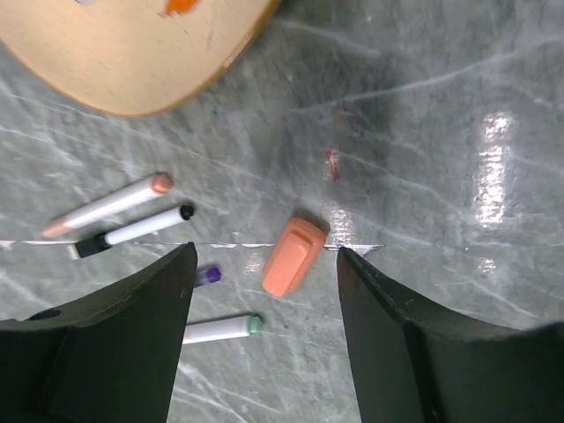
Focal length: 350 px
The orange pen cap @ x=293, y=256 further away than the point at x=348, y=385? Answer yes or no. no
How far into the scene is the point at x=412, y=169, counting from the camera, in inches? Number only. 6.7
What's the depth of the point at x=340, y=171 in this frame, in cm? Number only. 18.1
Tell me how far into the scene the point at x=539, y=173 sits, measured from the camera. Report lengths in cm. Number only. 15.3
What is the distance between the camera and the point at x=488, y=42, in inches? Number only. 5.6
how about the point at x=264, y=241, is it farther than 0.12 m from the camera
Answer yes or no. yes
